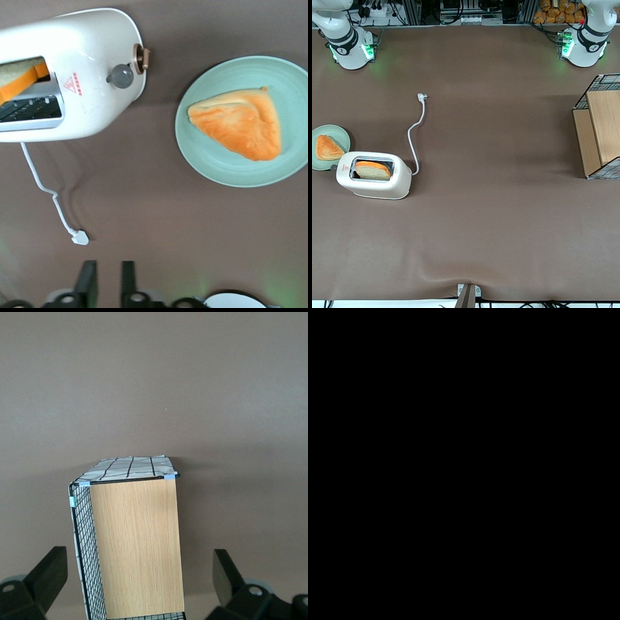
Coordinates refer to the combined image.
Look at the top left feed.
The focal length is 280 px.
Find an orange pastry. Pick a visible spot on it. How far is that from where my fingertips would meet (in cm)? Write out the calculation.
Where the fingertips would meet: at (110, 270), depth ≈ 15.5 cm
Orange pastry: at (240, 123), depth ≈ 37.0 cm
Ahead = object depth − fingertip depth = 37.0 − 15.5 = 21.5 cm
Right of the fingertips ≈ 15.9 cm
Down from the fingertips ≈ -12.1 cm
Straight-line distance = √(ahead² + right² + down²) = √(21.5² + 15.9² + (-12.1)²) = 29.4 cm
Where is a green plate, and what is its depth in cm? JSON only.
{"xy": [219, 155], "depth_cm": 44.5}
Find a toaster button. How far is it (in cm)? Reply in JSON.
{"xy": [119, 76], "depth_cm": 28.1}
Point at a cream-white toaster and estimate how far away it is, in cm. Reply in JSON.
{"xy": [49, 72], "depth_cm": 29.5}
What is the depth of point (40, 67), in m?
0.311
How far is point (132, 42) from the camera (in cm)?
35.7
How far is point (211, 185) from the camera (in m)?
0.487
